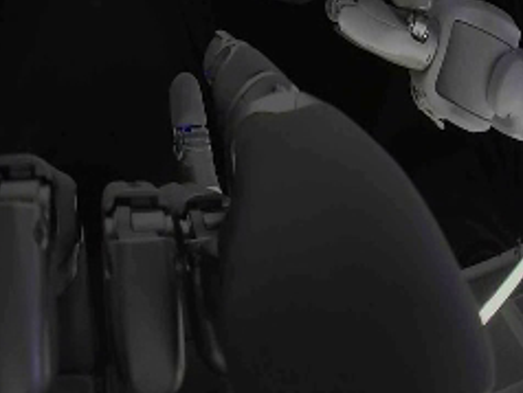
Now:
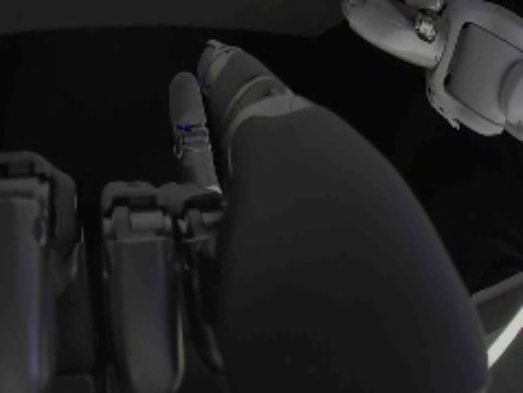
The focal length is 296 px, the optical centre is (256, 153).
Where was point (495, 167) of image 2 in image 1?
[477, 150]
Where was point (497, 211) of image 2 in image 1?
[477, 194]
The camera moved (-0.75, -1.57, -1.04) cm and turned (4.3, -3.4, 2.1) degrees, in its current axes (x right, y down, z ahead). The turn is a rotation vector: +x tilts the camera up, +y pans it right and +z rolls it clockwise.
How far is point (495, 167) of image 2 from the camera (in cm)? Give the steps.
Match in image 1: (477, 150)
Lens distortion: too large to triangulate
Depth ~ 93.1 cm
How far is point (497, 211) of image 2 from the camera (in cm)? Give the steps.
Match in image 1: (477, 194)
Lens distortion: too large to triangulate
Depth ~ 95.9 cm
